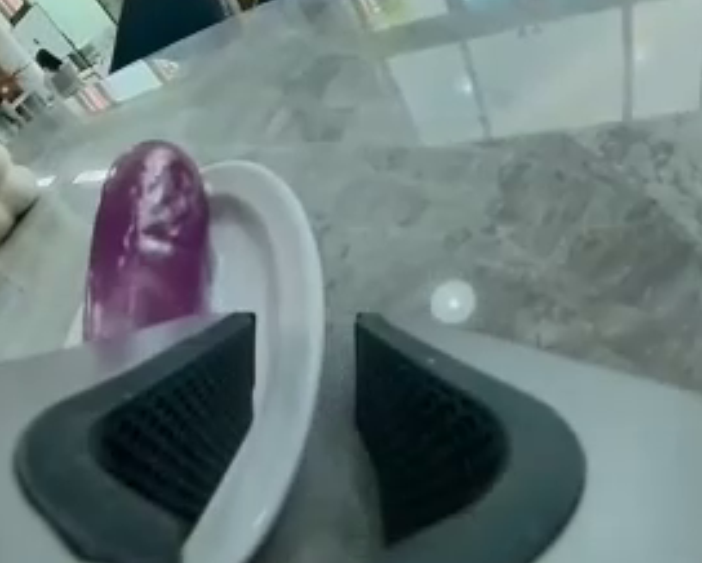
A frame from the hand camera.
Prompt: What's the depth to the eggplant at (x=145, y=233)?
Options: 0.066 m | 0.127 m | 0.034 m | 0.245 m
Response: 0.127 m

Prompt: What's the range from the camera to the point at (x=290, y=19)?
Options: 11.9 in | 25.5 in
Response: 11.9 in

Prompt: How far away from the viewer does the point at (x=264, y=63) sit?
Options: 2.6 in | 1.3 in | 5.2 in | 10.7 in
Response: 10.7 in

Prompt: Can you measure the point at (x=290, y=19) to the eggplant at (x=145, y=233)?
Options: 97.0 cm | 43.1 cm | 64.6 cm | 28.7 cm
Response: 28.7 cm

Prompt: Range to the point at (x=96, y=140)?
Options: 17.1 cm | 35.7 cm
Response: 35.7 cm

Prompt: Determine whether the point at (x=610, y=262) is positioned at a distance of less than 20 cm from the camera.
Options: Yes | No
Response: Yes

